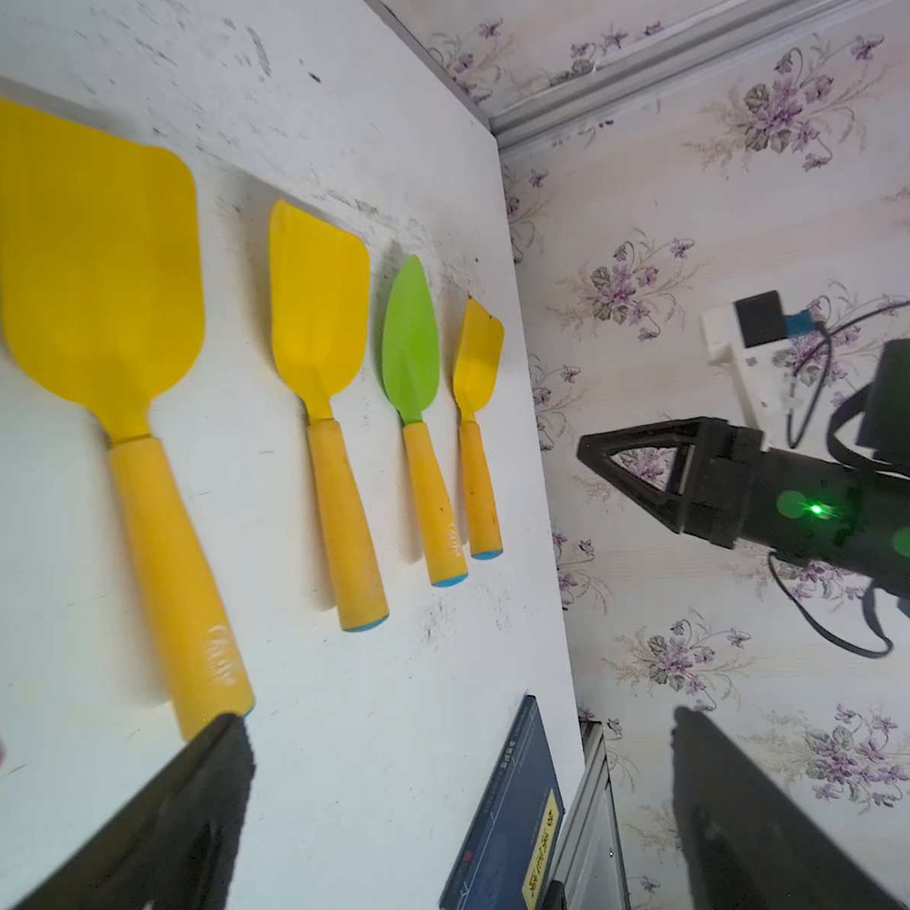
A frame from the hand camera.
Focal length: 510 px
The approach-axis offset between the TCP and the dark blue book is 156 millimeters.
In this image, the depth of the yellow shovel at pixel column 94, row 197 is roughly 172 millimeters.
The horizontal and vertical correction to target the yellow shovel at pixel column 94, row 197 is 127 millimeters left and 81 millimeters up.
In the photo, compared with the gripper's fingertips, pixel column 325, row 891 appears lower.
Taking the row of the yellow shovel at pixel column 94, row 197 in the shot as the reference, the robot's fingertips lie below it.
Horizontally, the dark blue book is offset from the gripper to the right.
